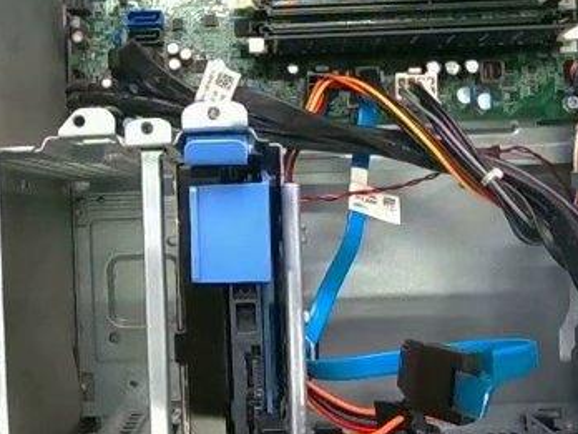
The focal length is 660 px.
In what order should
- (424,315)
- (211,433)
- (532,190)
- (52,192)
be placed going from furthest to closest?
(424,315), (52,192), (532,190), (211,433)

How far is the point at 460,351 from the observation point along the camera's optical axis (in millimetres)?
171

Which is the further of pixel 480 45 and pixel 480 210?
pixel 480 210

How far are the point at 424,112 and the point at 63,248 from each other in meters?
0.174

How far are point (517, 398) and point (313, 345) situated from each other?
14.7 centimetres

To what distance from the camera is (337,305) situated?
0.336 metres

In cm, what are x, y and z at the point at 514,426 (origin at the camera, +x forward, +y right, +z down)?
(33.4, 11.0, 10.3)

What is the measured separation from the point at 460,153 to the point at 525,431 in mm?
151

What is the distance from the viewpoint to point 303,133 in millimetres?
254

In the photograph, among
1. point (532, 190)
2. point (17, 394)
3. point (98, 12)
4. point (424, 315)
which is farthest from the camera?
point (424, 315)

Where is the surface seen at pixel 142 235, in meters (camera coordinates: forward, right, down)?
(0.325, -0.074, 0.009)

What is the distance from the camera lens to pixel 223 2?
313 millimetres

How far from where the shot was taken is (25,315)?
237 mm

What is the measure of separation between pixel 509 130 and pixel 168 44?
0.169 m

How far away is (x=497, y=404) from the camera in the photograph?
1.118 ft

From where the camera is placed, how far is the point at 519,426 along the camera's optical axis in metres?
0.333

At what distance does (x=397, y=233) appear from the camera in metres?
0.338

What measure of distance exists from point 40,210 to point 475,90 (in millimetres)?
206

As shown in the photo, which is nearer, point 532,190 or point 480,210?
point 532,190

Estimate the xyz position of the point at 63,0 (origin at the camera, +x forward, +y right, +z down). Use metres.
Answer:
(0.299, -0.105, -0.101)

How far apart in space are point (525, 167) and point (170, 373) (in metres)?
0.221

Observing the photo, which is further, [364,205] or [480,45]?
[480,45]

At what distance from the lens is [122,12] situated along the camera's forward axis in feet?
1.019
